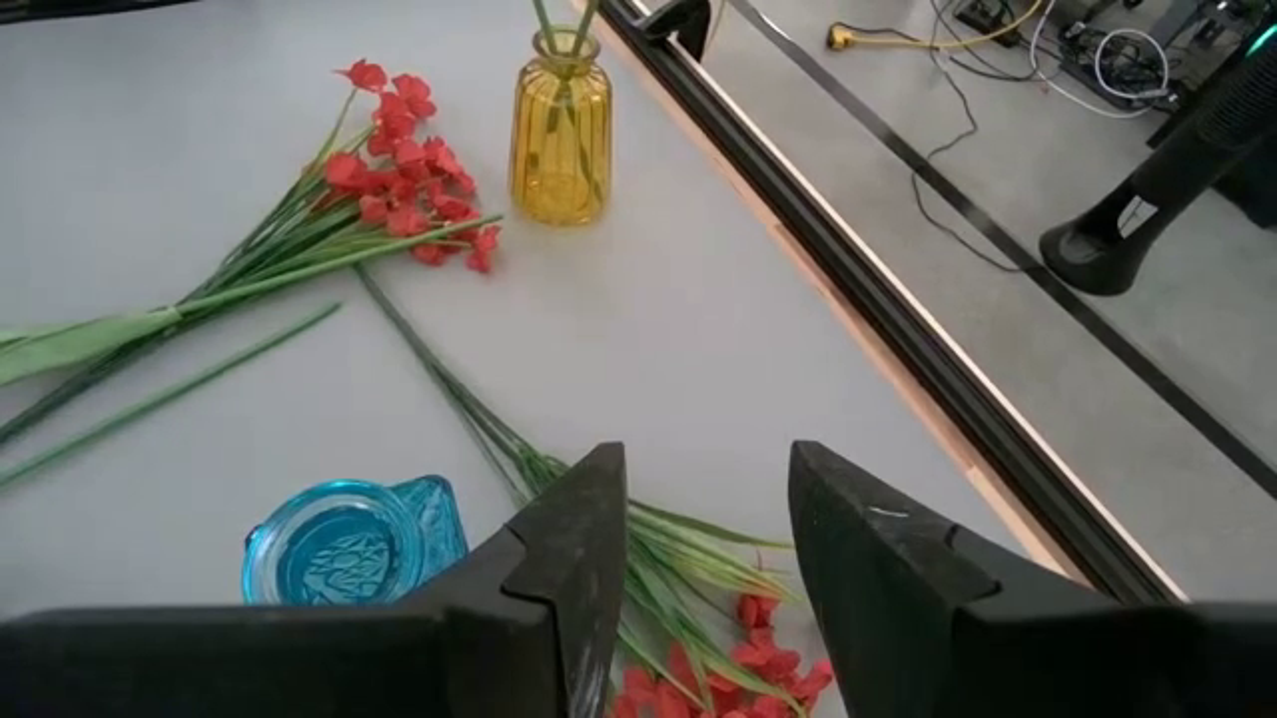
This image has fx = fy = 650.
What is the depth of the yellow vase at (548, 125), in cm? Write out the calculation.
Physical size ≈ 5.8 cm
Edge pixels: (512, 124), (608, 127)
Apparent size = √((608 - 512)² + (127 - 124)²) = 96 px
Distance = focal length × physical size / apparent size = 650 × 5.8 / 96 = 39.3 cm
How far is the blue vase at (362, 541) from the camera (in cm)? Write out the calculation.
Physical size ≈ 6.6 cm
Edge pixels: (248, 546), (463, 537)
Apparent size = √((463 - 248)² + (546 - 537)²) = 215 px
Distance = focal length × physical size / apparent size = 650 × 6.6 / 215 = 20.0 cm
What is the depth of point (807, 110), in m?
2.215
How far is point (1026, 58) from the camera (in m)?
2.683
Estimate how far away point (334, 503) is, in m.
0.184
